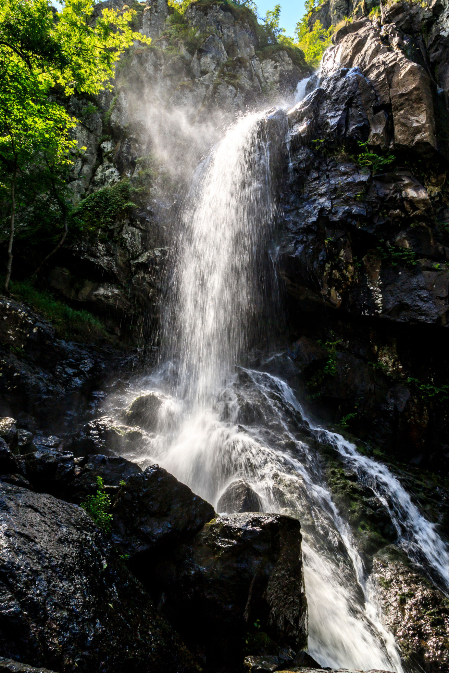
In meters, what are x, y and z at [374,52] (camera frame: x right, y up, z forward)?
(5.60, 10.59, 12.12)

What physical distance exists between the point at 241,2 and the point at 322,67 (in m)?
15.7

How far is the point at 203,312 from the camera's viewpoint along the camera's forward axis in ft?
41.4

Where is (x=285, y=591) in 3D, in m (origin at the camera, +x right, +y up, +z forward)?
(0.72, -3.00, 4.01)

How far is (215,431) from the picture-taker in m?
8.56

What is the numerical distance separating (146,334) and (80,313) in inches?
93.7

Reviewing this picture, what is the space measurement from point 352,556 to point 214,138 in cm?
1828

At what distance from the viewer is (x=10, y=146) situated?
9874 mm

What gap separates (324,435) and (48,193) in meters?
12.0

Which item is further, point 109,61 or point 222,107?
point 222,107

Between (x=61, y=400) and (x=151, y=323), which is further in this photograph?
(x=151, y=323)

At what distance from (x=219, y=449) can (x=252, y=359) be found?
4.69 metres

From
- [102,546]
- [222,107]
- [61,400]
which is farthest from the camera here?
[222,107]

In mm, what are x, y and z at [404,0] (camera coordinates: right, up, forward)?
(7520, 14003, 13472)

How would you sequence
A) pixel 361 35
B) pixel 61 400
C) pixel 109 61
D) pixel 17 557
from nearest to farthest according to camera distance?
pixel 17 557 → pixel 61 400 → pixel 109 61 → pixel 361 35

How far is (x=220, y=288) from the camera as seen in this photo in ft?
41.8

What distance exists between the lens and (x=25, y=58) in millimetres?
9186

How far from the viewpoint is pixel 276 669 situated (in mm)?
3177

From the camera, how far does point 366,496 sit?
719cm

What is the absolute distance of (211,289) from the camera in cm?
1278

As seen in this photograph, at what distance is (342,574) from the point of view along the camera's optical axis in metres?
5.45

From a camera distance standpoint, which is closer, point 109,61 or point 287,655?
point 287,655

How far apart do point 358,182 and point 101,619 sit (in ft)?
39.9
